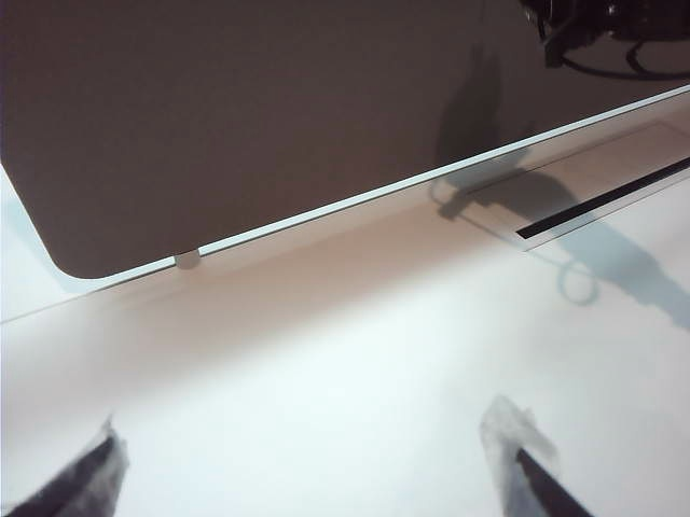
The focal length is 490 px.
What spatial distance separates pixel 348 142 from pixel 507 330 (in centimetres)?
22.6

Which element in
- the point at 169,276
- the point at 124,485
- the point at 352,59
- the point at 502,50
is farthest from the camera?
the point at 502,50

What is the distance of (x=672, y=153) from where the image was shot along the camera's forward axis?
65.4cm

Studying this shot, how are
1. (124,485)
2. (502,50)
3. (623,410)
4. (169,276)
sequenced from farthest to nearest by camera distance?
(502,50), (169,276), (623,410), (124,485)

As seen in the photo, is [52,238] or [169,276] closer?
[52,238]

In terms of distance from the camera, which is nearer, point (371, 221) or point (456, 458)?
point (456, 458)

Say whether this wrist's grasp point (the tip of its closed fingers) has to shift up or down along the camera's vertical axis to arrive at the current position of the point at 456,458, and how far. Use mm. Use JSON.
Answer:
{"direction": "down", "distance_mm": 102}

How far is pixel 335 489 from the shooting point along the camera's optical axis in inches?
12.89

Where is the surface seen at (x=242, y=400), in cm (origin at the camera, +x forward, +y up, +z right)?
(37.2, -10.7, -8.5)

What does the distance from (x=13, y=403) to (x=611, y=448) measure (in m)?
0.44

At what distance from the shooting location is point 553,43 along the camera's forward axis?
33.2 cm

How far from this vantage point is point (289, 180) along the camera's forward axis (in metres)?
0.46

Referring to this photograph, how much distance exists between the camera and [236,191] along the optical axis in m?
0.44

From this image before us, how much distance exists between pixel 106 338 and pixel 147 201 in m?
0.12

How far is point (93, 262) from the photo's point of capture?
0.41 meters

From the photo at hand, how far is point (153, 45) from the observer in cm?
32.7

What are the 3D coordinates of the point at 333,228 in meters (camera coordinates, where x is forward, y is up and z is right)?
(0.520, 0.033, -0.022)

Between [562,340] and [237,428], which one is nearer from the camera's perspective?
[237,428]

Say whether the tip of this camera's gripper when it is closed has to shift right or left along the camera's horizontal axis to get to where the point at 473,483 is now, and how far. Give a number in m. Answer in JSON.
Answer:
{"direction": "right", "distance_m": 0.090}

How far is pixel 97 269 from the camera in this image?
1.363 feet

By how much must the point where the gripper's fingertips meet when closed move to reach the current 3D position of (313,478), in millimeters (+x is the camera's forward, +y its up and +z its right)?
(237, -110, -18)

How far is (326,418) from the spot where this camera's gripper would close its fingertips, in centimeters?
28.0

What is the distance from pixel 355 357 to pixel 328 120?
0.21 metres

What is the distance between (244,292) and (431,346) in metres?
0.18

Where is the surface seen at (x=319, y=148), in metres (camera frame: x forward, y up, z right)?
(0.455, 0.104, -0.032)

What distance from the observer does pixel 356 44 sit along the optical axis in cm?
40.8

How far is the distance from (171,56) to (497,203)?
37.5 cm
